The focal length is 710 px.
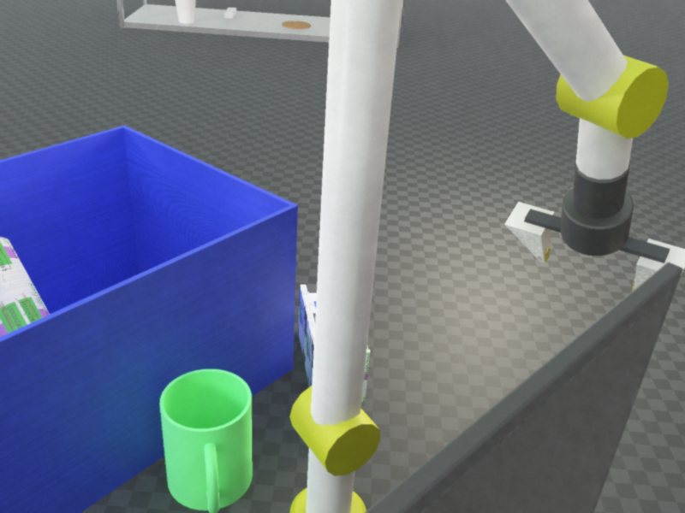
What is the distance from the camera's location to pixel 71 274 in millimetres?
910

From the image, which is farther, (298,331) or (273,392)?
(298,331)

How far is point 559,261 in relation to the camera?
1102mm

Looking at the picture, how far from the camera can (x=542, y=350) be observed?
0.907m

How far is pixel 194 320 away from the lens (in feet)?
2.222

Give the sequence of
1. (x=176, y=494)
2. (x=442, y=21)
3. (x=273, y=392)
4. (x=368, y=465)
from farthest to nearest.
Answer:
1. (x=442, y=21)
2. (x=273, y=392)
3. (x=368, y=465)
4. (x=176, y=494)

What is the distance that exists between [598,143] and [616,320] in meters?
0.272

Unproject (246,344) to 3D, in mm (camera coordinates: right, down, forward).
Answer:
(-103, 94, 756)

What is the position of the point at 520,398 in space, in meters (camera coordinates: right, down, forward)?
(0.064, 0.051, 0.255)

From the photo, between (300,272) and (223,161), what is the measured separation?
0.413m

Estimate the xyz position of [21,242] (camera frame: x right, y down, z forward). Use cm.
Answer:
(-37.9, -1.7, 83.7)

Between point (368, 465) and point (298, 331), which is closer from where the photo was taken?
point (368, 465)

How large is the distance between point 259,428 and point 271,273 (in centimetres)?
16.9

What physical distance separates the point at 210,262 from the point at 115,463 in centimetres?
21.1

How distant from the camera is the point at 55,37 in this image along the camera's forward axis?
2.005 metres

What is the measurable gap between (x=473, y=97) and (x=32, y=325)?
142.7 cm

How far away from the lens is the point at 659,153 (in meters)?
1.517

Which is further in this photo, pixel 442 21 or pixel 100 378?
pixel 442 21

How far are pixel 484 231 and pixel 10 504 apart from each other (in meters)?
0.814

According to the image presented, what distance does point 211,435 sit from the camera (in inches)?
24.35

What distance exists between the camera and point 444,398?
32.21 inches

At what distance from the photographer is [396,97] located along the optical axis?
5.669ft

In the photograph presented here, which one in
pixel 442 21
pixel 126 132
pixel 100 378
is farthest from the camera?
pixel 442 21
